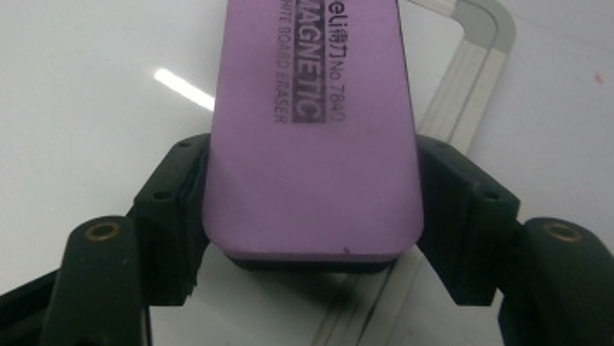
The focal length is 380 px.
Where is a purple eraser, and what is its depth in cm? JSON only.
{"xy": [312, 192], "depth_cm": 8.3}
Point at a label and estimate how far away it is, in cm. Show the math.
Location: (312, 11)
Edges: (279, 54), (346, 56)
Span in the image = √((346 - 279)² + (56 - 54)²) = 67 px
True span ≈ 1.7 cm
Distance from the camera = focal length · true span / span in the image = 380 · 1.7 / 67 = 9.6 cm
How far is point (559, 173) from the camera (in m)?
0.132
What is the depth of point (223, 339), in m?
0.103
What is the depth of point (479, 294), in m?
0.076
